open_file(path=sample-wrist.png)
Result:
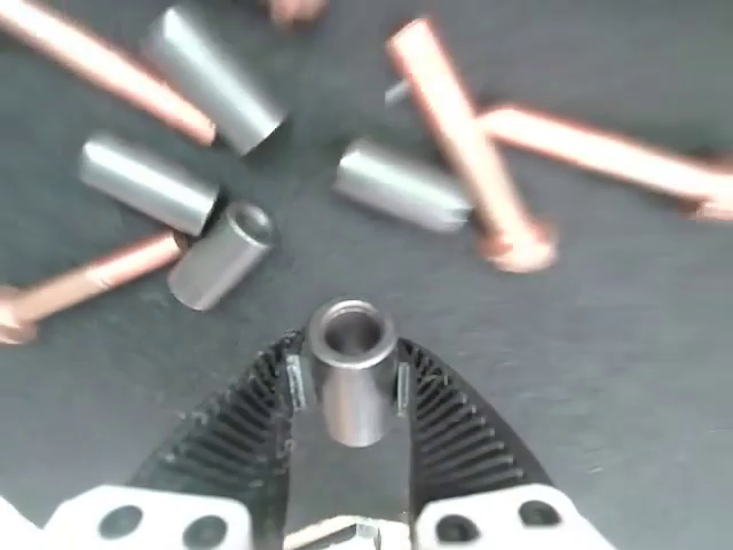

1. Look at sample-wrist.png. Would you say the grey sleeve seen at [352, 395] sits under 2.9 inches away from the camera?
no
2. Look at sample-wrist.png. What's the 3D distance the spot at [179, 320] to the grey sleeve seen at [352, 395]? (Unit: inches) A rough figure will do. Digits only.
4
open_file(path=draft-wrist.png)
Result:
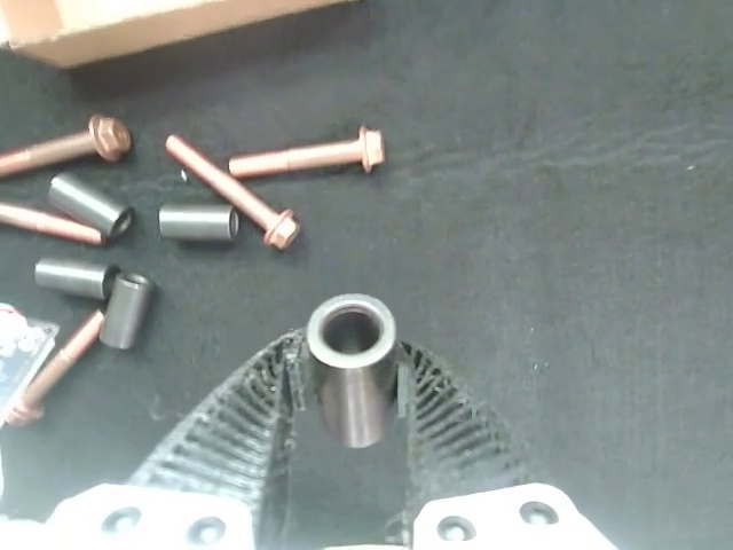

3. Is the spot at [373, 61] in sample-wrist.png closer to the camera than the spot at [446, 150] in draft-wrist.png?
yes
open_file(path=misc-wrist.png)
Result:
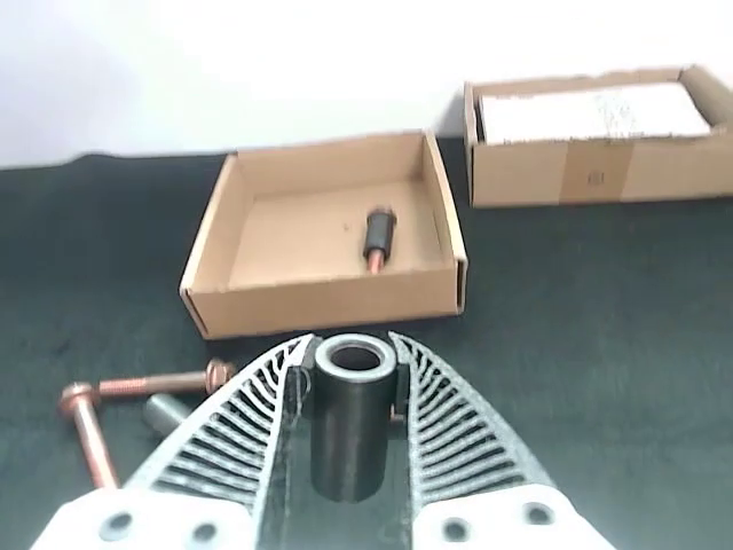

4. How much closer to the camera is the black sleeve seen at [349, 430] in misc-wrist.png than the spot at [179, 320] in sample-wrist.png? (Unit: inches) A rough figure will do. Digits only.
3
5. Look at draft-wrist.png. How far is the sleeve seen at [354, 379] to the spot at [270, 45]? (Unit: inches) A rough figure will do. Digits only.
8
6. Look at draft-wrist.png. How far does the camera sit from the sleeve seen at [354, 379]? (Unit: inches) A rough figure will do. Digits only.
4
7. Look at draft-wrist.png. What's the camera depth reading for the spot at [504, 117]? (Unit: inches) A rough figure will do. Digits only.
10
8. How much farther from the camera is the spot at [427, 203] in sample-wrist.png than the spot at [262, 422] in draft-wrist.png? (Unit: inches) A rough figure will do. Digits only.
2
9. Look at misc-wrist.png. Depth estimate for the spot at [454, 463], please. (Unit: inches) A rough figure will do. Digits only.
4
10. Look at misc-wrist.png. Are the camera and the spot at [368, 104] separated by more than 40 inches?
no
